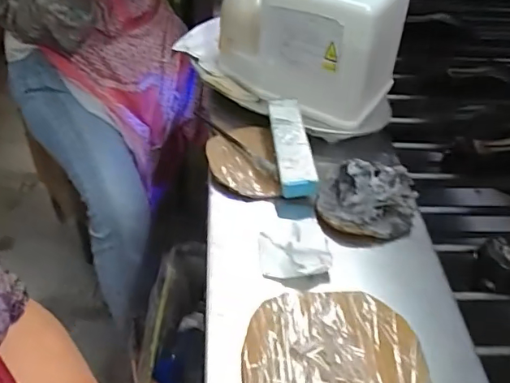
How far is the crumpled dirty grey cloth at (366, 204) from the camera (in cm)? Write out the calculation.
Endpoints: (315, 200), (416, 200)
Actual size ~ 11.2 cm
Size in pixels = 416 - 315 = 101 px
Focal length ~ 490 px
Distance from the camera = focal length * actual size / size in pixels = 490 * 11.2 / 101 = 54.3 cm
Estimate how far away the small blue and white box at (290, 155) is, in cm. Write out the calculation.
Endpoints: (286, 99), (301, 197)
Actual size ~ 11.7 cm
Size in pixels = sqrt((301 - 286)**2 + (197 - 99)**2) = 99 px
Distance from the camera = focal length * actual size / size in pixels = 490 * 11.7 / 99 = 57.9 cm
